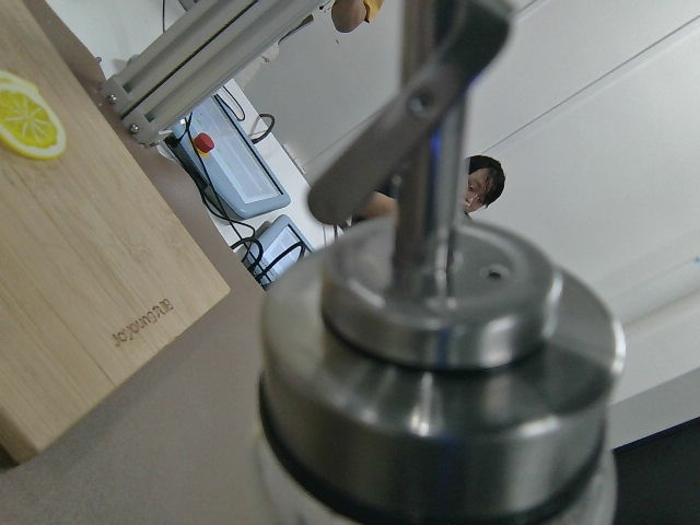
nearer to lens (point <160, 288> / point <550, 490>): Point <550, 490>.
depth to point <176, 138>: 0.73 m.
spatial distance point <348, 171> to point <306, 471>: 0.08 m.
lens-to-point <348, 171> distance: 0.12 m.
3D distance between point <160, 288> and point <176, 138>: 0.40 m.
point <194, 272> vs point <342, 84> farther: Point <342, 84>.
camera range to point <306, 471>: 0.13 m.
